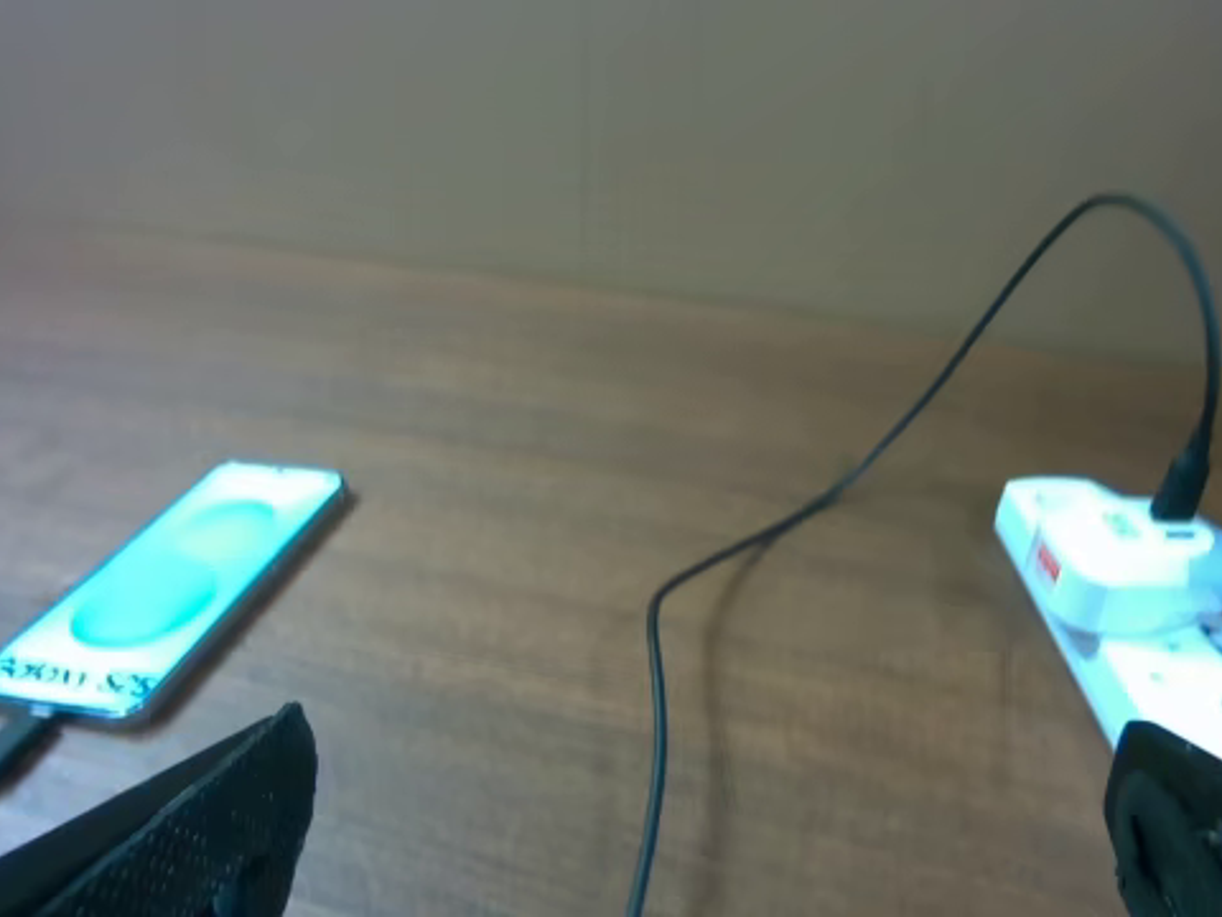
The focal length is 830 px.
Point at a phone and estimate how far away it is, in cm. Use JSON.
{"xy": [95, 663], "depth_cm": 28.8}
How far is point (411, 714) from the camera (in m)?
0.29
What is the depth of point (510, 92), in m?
0.57
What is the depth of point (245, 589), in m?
0.32
